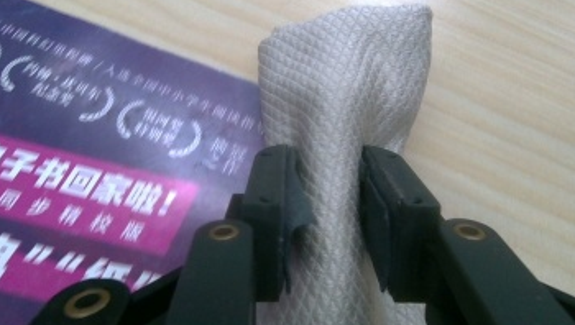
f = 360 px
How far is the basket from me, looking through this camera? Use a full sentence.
The camera can't see the basket from here.
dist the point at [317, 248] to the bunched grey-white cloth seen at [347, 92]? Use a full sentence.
A string stretched from the point at [317, 248] to the bunched grey-white cloth seen at [347, 92] would measure 3.9cm.
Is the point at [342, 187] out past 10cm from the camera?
no
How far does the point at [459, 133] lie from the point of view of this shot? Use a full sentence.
The camera's distance to the point at [459, 133] comes out to 13.7cm.
